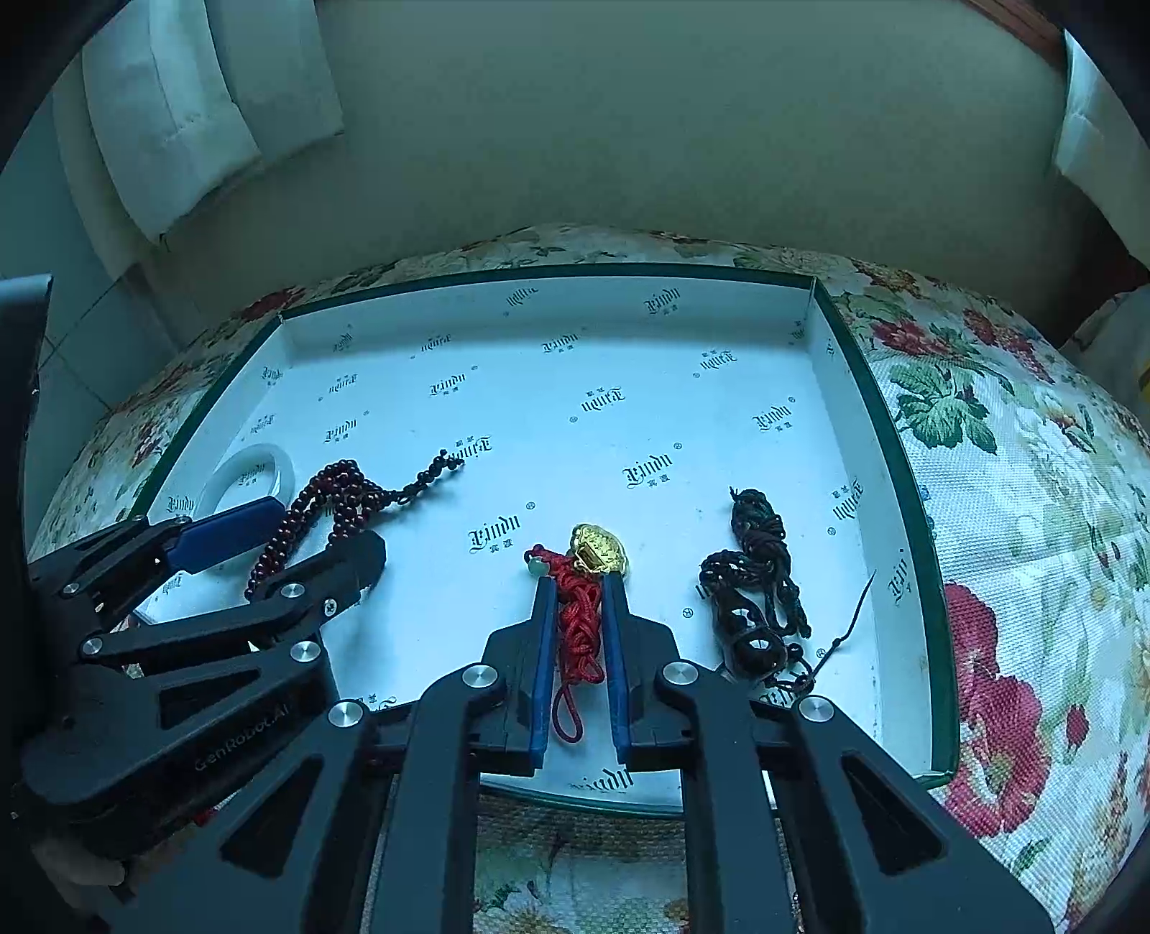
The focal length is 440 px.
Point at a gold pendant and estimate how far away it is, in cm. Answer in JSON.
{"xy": [601, 550], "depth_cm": 13.1}
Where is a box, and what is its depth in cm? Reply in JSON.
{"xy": [928, 561], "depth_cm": 9.1}
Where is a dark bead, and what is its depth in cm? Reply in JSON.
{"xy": [755, 583], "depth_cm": 12.2}
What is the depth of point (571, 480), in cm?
16.1
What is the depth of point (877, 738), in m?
0.09
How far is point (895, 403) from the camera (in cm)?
17.1
